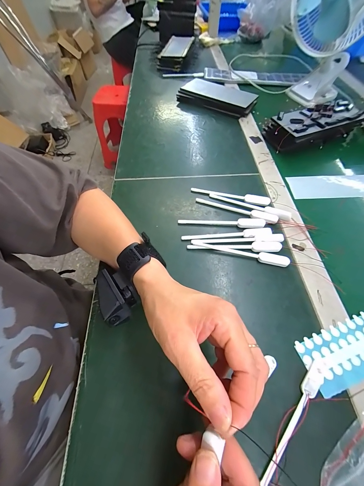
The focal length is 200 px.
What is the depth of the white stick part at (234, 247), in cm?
31.6
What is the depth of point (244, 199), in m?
0.37
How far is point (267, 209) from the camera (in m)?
0.35
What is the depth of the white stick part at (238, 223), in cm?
34.0
